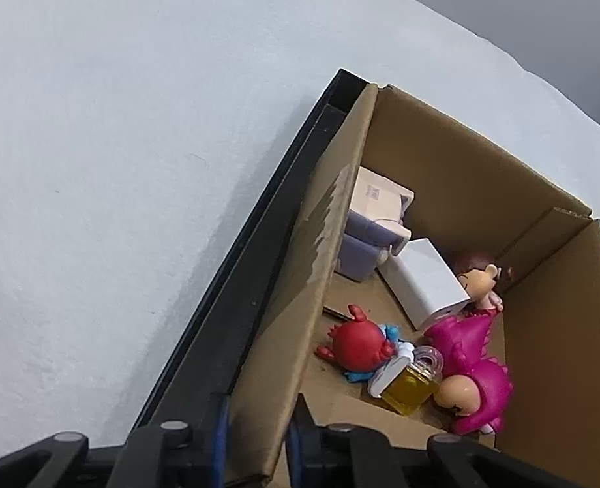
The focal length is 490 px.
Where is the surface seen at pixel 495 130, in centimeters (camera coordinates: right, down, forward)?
(18.9, -11.1, 43.7)

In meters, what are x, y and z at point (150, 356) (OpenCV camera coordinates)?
(-0.065, 0.049, 0.202)

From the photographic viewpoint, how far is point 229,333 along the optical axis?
224 millimetres

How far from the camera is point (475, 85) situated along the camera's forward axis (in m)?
0.474

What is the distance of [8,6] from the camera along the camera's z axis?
0.304 meters

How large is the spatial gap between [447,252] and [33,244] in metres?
0.225

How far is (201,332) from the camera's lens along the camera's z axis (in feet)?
0.721

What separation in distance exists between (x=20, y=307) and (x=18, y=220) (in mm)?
49

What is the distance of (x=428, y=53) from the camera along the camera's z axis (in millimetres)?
472

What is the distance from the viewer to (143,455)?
0.267 feet

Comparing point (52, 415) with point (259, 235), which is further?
point (259, 235)

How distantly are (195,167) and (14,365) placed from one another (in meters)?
0.147

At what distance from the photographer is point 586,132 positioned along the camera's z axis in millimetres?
544

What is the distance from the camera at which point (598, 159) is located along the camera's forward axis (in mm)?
513

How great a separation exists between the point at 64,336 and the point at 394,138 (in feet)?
0.593

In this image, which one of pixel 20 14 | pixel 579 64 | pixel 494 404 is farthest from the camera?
pixel 579 64

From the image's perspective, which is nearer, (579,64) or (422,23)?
(422,23)

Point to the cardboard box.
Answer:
(570, 349)
